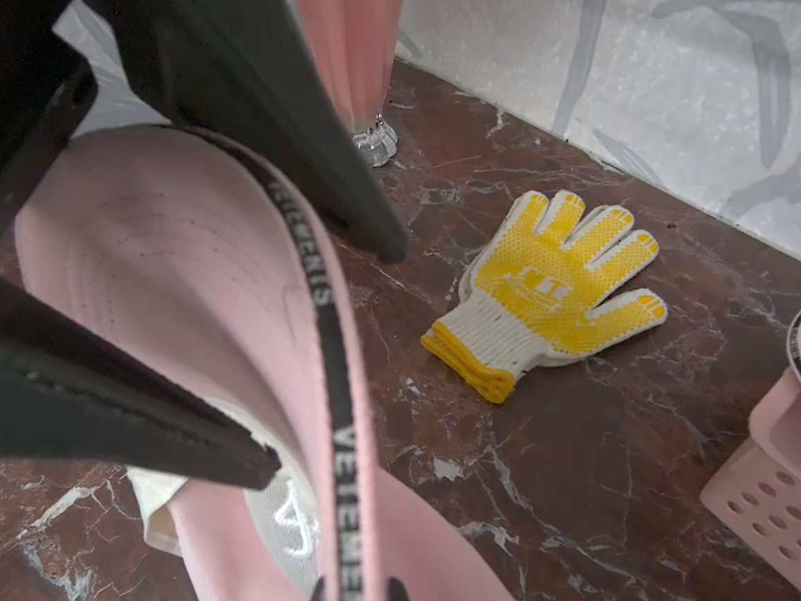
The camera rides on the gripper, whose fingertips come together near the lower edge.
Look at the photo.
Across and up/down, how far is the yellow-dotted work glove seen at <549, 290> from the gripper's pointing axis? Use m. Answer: 0.160 m to the right and 0.063 m down
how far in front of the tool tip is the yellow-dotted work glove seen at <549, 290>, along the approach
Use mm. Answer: 307 mm
